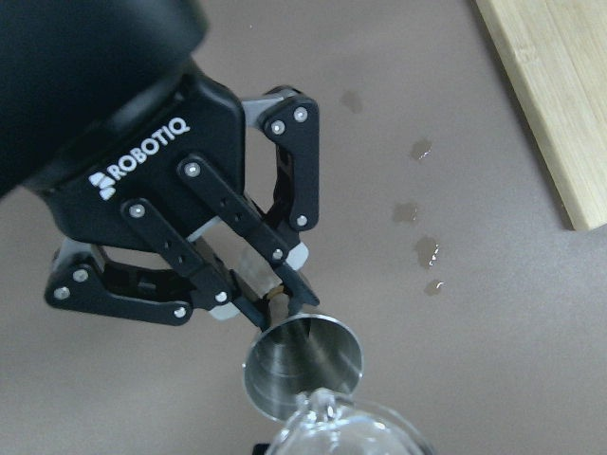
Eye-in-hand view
How much distance separates the camera from the surface at (102, 421)?
[1] 0.333 m [2] 0.156 m [3] 0.035 m [4] 0.073 m
Answer: 1
I need to know: is the surface at (2, 248) over 0.1 m from the camera?
[1] No [2] Yes
Answer: 2
What is the distance between the camera and the surface at (465, 421)?
[1] 0.339 m [2] 0.563 m
Answer: 1
How far is the surface at (466, 262) from me, looking through this camera?
[1] 0.345 m [2] 0.219 m
Answer: 1
Find the real distance, not the image one, between the surface at (466, 262) and the surface at (432, 330).
[1] 0.162 m [2] 0.265 m [3] 0.098 m [4] 0.060 m
Answer: 4
How far off is the surface at (447, 136) from whoever took this picture?
[1] 1.263 m [2] 0.665 m [3] 0.350 m
Answer: 3
checking depth order, the surface at (432, 330) or the surface at (338, 425) nearer the camera?
[1] the surface at (338, 425) [2] the surface at (432, 330)
Answer: 1
What's the length of the vector from the surface at (465, 421) to the surface at (447, 136)?
[1] 0.113 m [2] 0.057 m [3] 0.224 m
Answer: 3
